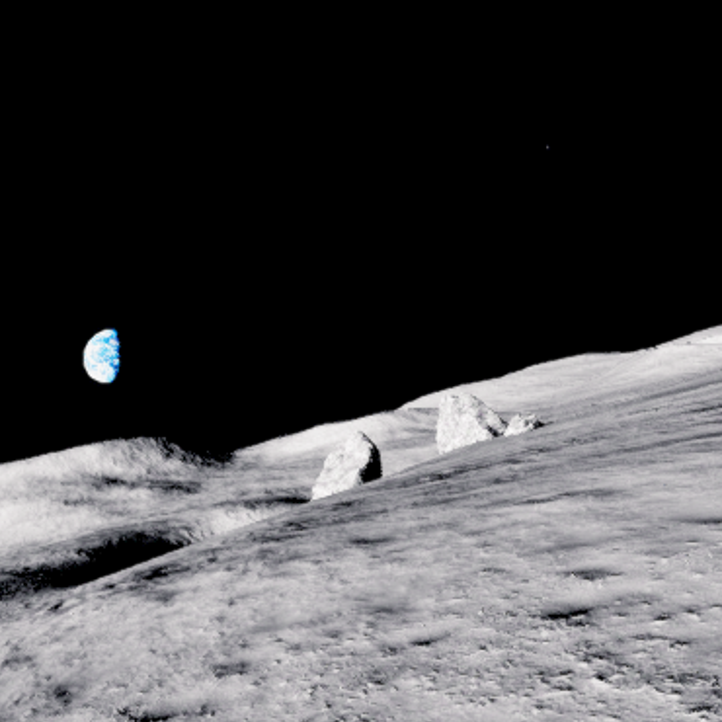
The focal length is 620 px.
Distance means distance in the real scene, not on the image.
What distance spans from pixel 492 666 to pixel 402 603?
91.0 inches

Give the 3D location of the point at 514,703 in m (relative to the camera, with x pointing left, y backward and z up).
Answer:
(-1.12, -4.48, -2.56)

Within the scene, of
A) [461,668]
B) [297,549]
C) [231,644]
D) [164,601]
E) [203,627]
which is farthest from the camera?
[297,549]

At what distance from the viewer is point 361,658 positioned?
19.7 ft

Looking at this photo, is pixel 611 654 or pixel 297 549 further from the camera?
pixel 297 549

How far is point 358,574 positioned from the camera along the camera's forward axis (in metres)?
9.26

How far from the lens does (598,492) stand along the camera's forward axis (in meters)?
10.6

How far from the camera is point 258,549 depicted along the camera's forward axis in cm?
1441

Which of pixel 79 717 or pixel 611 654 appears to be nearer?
pixel 611 654

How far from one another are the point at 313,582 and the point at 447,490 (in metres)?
7.06

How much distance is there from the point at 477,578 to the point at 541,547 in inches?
45.0

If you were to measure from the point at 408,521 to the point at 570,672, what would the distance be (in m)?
7.83

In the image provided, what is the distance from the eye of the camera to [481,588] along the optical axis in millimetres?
7197

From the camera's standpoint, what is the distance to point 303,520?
18273 millimetres

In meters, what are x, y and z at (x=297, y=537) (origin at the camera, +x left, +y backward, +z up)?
(1.57, -14.64, -4.36)

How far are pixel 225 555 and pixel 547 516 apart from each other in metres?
8.84

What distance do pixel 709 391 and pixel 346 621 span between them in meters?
23.4

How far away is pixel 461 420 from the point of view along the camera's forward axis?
58610 mm

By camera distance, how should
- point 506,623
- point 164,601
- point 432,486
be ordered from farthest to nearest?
point 432,486 → point 164,601 → point 506,623

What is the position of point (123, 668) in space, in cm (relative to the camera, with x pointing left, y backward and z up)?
(309, -758, -404)

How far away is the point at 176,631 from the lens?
8.74 metres

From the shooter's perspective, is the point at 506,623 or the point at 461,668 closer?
the point at 461,668

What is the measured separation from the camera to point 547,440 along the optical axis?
938 inches
